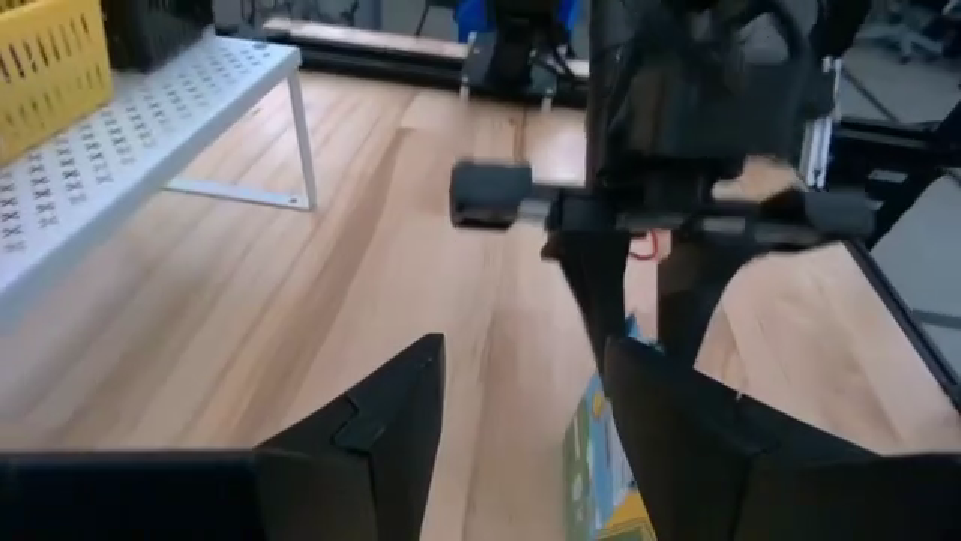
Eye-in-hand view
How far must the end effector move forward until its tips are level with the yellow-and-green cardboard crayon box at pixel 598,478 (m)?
0.081 m forward.
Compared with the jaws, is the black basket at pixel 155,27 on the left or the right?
Left, I think.
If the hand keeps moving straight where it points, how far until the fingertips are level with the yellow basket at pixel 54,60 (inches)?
Approximately 5.8 in.
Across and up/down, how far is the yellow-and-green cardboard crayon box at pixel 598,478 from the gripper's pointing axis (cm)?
To center the yellow-and-green cardboard crayon box at pixel 598,478 on the tool axis, the gripper moves 4.2 cm right and 10.9 cm down.
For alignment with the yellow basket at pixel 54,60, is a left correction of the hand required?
yep
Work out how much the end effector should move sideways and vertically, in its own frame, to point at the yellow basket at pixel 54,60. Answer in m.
To line the gripper up with the yellow basket at pixel 54,60 in its own frame, it should move 0.211 m left and 0.072 m up.
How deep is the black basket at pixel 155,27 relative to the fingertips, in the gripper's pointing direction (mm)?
Something like 222 mm.
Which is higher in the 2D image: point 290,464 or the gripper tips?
The gripper tips are higher in the 2D image.
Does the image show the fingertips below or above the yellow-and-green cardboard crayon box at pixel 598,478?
In the image, the fingertips are above the yellow-and-green cardboard crayon box at pixel 598,478.
